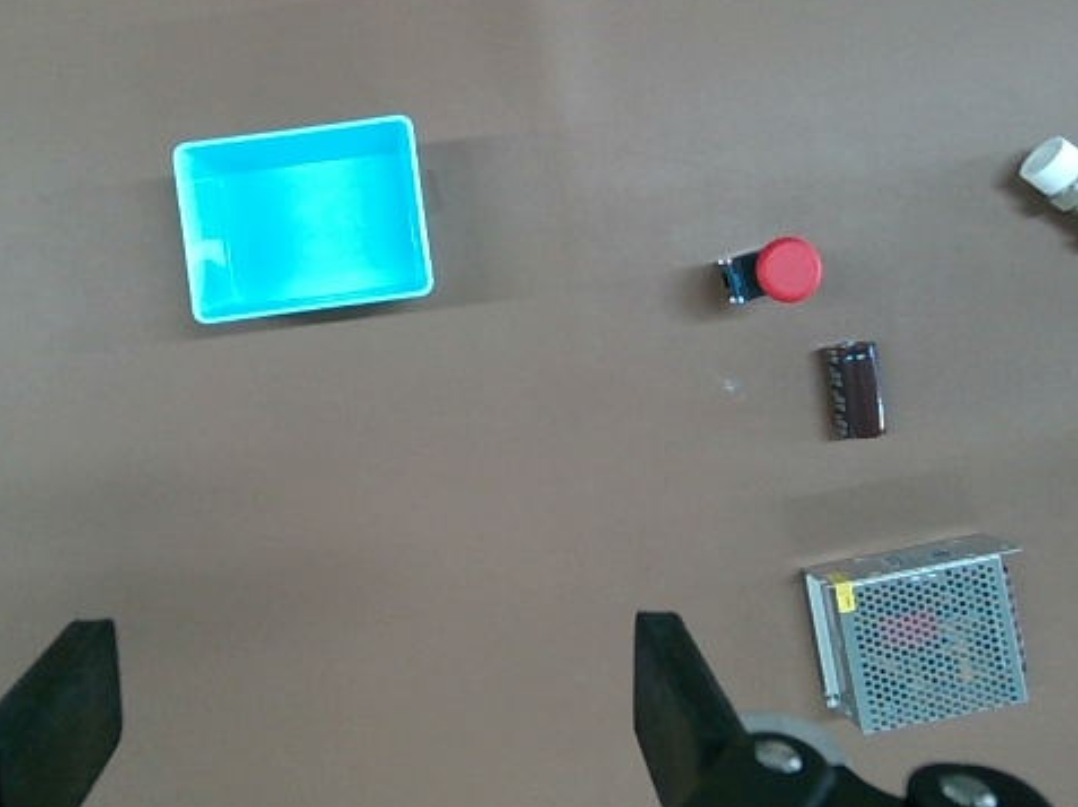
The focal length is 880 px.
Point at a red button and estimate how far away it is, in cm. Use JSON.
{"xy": [787, 267], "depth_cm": 51.4}
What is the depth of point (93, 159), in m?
0.589
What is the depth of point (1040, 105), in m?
0.591
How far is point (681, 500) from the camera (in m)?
0.591
